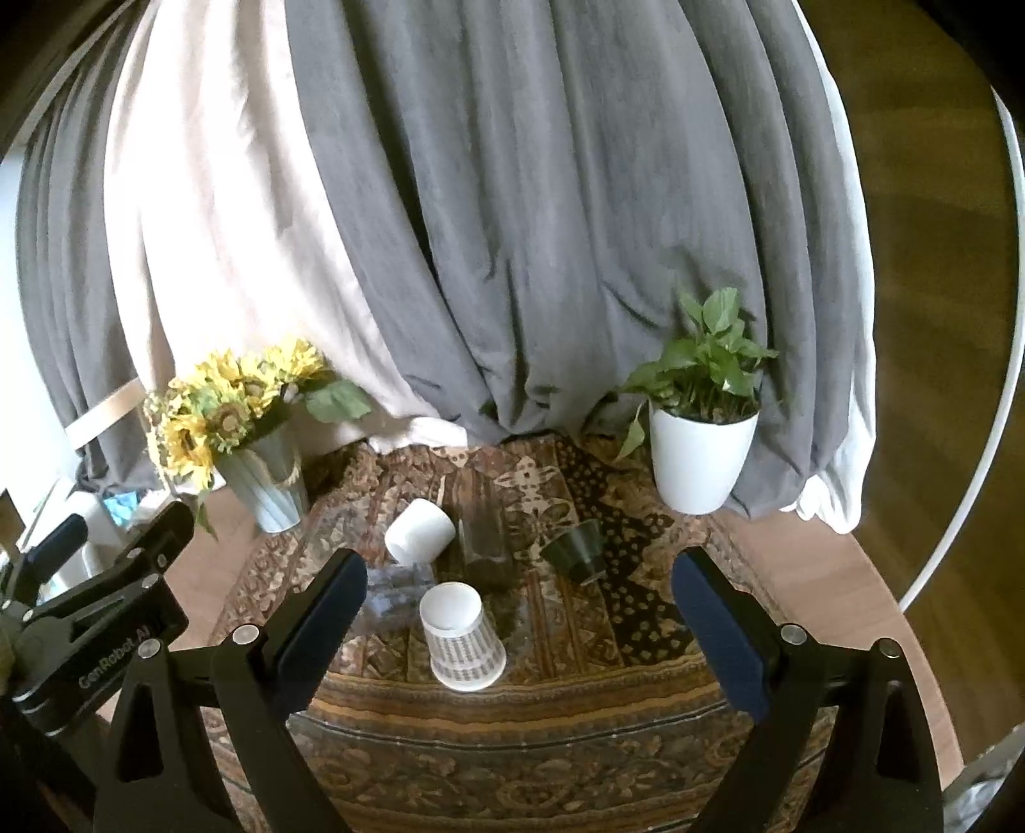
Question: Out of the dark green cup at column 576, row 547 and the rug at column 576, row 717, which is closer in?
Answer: The rug

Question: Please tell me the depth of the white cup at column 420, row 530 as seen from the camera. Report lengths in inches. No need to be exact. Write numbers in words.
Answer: Seventeen inches

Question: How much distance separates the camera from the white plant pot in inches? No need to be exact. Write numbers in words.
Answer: Seventeen inches

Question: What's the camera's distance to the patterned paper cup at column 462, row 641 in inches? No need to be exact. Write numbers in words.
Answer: Eleven inches

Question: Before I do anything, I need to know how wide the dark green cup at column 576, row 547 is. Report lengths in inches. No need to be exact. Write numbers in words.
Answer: Two inches

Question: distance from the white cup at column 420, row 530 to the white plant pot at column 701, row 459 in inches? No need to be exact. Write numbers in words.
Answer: Thirteen inches

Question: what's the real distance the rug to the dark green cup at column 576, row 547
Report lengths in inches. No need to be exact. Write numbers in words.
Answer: Seven inches

